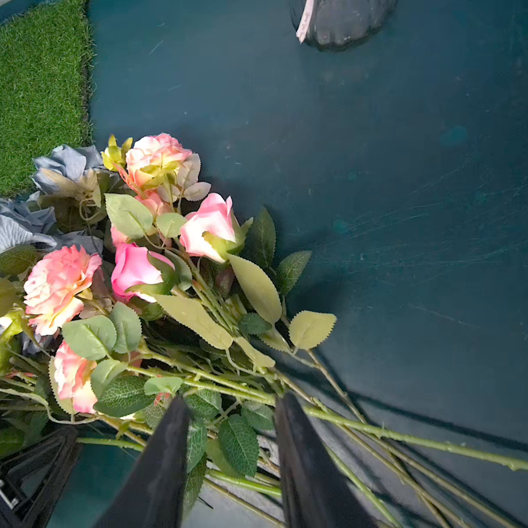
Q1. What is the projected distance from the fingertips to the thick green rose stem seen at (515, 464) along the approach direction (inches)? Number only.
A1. 2.4

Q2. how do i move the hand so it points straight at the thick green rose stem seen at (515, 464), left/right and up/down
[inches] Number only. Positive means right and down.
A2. (7.6, 5.0)

